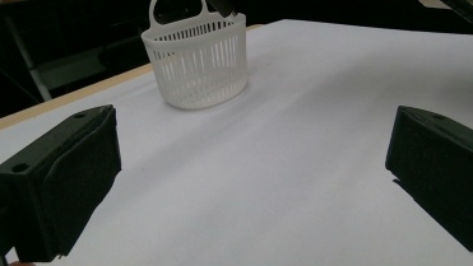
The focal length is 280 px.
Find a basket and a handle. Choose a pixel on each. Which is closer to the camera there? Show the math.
Basket: pixel (194, 46), depth ~ 31.1 cm
Handle: pixel (153, 3), depth ~ 35.6 cm
Comparison: 31.1 < 35.6
Closer: basket
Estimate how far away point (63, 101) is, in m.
0.43
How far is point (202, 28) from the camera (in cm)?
39.8
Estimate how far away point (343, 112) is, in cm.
32.2
